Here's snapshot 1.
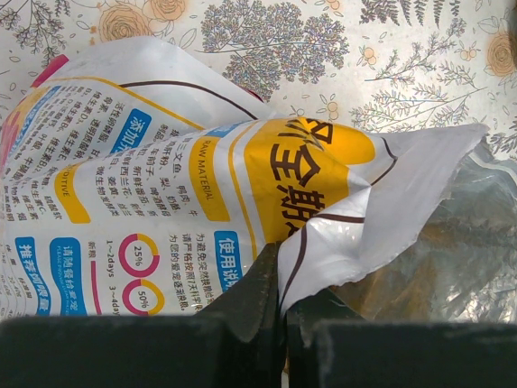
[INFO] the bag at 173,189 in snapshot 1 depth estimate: 0.148 m
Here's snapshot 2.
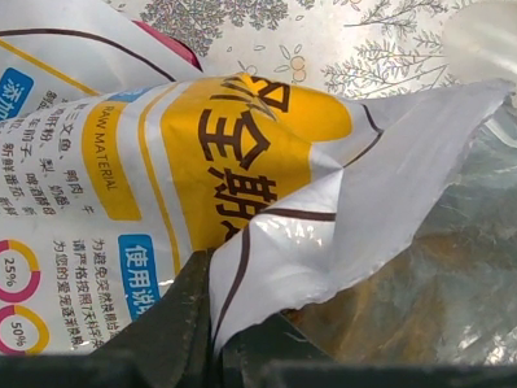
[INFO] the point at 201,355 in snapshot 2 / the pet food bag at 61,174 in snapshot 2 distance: 0.078 m
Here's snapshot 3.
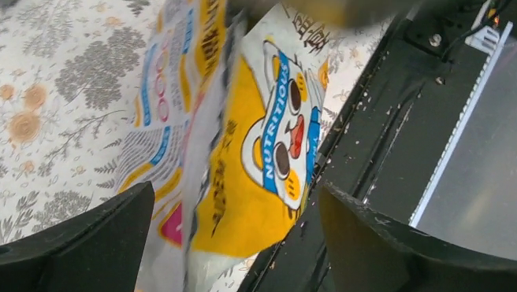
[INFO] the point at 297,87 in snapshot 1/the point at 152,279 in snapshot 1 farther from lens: the point at 297,87 in snapshot 1
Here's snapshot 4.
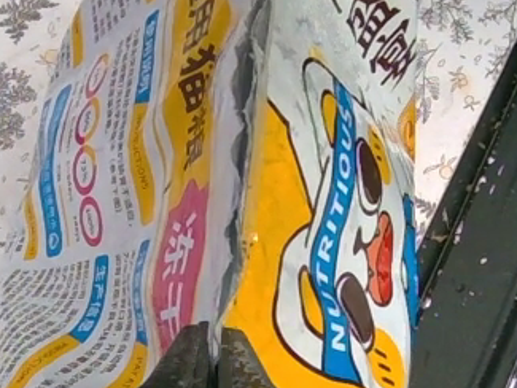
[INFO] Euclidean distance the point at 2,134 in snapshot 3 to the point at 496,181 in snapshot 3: 0.619 m
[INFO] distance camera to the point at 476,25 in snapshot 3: 0.463 m
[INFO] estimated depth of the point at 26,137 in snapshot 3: 0.412 m
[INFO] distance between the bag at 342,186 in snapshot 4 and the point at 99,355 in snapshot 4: 0.090 m
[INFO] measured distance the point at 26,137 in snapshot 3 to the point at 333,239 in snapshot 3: 0.430 m
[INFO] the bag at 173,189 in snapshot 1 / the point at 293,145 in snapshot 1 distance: 0.049 m
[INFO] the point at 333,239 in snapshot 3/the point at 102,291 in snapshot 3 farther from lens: the point at 333,239 in snapshot 3
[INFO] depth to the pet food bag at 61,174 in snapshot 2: 0.140 m
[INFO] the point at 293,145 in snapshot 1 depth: 0.129 m
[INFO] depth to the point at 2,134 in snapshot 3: 0.411 m
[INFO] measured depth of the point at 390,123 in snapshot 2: 0.138 m
